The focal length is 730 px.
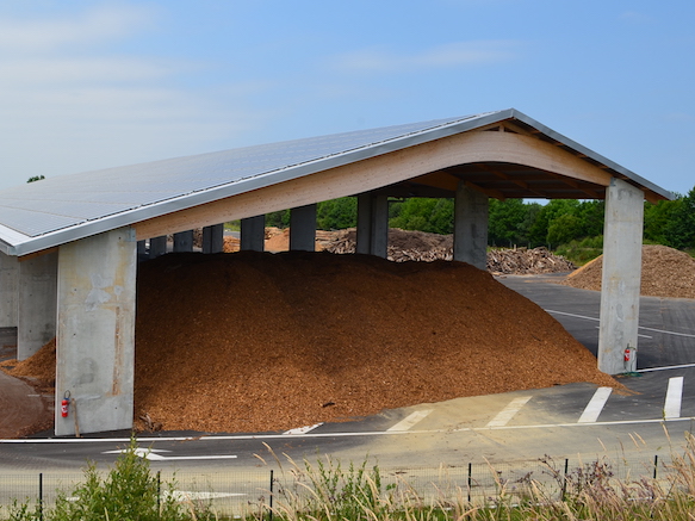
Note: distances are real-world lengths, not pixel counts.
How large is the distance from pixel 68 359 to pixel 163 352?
3.06 metres

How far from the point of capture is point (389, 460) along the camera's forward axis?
12.4 metres

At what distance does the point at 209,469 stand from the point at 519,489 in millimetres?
4792

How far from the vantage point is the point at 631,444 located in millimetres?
13813

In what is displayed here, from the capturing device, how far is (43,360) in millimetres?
18403

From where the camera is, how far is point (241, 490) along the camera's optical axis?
34.8 ft

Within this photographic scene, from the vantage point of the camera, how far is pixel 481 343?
62.4ft

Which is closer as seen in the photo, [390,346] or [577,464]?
[577,464]

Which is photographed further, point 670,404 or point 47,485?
point 670,404

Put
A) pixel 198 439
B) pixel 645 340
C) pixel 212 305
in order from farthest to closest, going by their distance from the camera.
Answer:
pixel 645 340 > pixel 212 305 > pixel 198 439

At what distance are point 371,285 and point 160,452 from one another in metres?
8.88

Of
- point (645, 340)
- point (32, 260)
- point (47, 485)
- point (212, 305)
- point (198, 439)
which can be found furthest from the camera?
point (645, 340)

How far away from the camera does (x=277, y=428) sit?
46.0ft

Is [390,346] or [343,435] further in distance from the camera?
[390,346]

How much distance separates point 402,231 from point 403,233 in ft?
1.89

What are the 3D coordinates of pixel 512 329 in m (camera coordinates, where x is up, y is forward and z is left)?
(-1.87, 20.00, -4.44)

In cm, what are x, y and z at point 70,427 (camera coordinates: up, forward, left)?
(-306, 1320, 507)

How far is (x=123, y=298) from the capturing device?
44.2 ft

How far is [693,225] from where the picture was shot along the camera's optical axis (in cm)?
7418

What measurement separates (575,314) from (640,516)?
89.3 feet

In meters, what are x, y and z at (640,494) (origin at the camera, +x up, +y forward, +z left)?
(-2.39, 7.64, -3.00)

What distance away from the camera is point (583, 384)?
18.7 m

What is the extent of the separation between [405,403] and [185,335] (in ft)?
16.8
